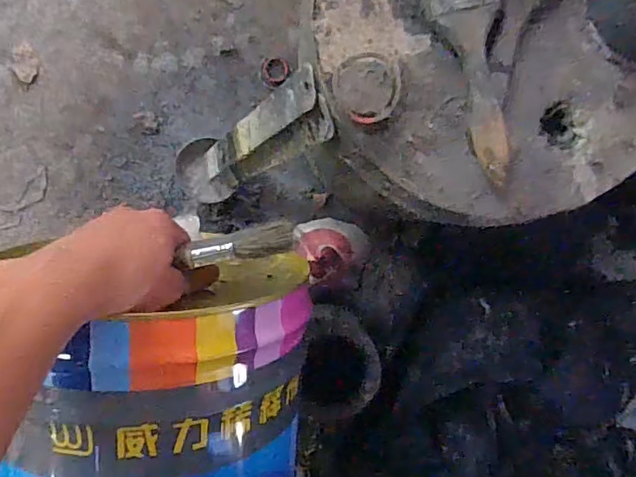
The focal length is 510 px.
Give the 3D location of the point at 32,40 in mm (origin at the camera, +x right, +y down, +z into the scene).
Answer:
(-366, -254, 640)

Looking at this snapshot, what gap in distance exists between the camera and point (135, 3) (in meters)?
0.644

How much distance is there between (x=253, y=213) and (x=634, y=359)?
20.67 inches

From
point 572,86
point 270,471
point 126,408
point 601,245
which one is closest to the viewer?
point 126,408

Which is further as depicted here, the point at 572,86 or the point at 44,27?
the point at 44,27

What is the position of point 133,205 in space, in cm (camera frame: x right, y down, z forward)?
(-24.2, -4.4, 65.8)

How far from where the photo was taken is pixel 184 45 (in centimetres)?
65.5

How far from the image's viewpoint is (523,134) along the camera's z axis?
1.135ft

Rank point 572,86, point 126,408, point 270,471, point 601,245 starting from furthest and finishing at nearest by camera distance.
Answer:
1. point 601,245
2. point 270,471
3. point 572,86
4. point 126,408

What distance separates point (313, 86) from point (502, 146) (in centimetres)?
12.9

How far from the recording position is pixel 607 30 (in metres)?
0.339

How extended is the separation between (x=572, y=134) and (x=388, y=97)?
13.0 cm

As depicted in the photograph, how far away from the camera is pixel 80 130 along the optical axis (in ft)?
2.129

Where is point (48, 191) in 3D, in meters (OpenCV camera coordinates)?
(-0.351, -0.061, 0.650)

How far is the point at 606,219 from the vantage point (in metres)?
0.612

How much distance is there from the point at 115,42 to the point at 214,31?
12.8 cm

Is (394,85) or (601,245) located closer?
(394,85)

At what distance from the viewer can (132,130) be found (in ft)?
2.155

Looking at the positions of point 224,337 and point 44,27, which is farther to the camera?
point 44,27

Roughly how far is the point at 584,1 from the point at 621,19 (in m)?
0.025

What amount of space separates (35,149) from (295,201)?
0.341 m

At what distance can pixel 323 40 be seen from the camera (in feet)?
1.100

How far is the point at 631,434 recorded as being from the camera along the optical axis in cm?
67.3
